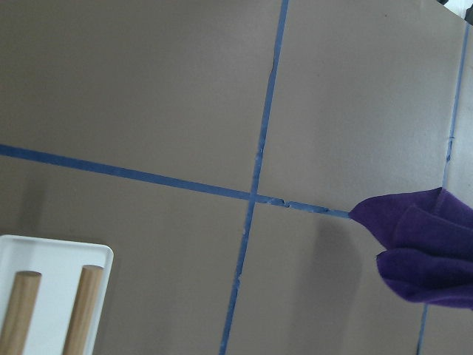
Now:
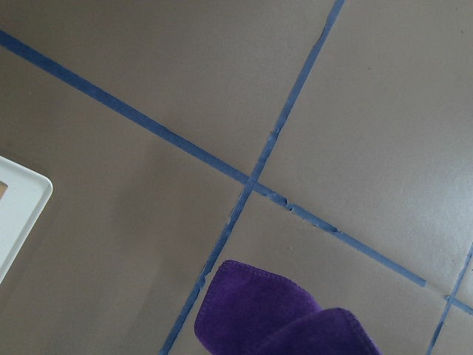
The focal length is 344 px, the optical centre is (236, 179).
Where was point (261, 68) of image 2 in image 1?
[235, 107]
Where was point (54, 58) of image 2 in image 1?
[84, 158]
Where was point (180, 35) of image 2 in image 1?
[167, 106]
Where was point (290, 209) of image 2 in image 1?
[288, 206]
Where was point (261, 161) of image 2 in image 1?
[255, 178]
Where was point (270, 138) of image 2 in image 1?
[257, 158]
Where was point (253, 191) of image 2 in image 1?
[256, 203]
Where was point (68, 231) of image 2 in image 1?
[132, 277]
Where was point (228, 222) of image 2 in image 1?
[244, 232]
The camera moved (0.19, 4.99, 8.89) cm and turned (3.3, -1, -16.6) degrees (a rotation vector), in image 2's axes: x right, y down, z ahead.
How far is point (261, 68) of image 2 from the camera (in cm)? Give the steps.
In image 1: (235, 107)
Lens distortion: small
Without the rotation = (235, 107) rotated by (-3.3, 1, 16.6) degrees = (258, 131)
Disparity in y = 131 - 68 = 63 px
Pixels from centre = 131 - 179 = -48 px
Depth = (focal length * move down - pixels from centre * move ahead) / disparity = (344 * 4.99 - (-48) * 8.89) / 63 = (1716.56 - (-426.72)) / 63 = 2143.28 / 63 = 34.0 cm
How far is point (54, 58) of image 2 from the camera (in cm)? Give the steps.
In image 1: (84, 158)
Lens distortion: small
Without the rotation = (84, 158) rotated by (-3.3, 1, 16.6) degrees = (101, 137)
Disparity in y = 137 - 58 = 79 px
Pixels from centre = 137 - 179 = -42 px
Depth = (focal length * move down - pixels from centre * move ahead) / disparity = (344 * 4.99 - (-42) * 8.89) / 79 = (1716.56 - (-373.38)) / 79 = 2089.94 / 79 = 26.5 cm
